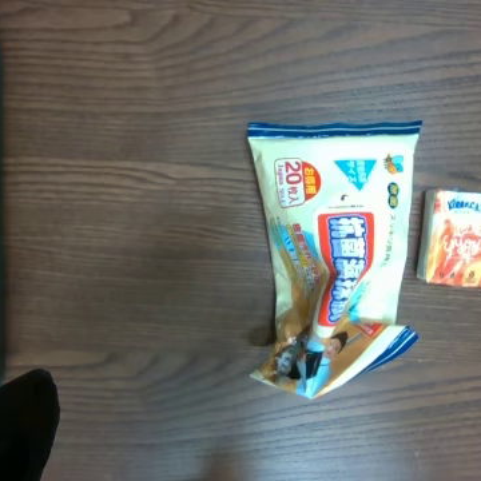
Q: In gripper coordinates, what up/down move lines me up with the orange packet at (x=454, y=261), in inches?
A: 4 in down.
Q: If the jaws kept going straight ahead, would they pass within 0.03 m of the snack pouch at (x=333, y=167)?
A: No.
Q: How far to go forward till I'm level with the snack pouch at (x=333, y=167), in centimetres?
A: About 25 cm.
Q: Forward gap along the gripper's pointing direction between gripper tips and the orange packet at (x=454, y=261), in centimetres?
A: About 23 cm.
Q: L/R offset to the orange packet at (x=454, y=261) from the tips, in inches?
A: 6 in to the right.
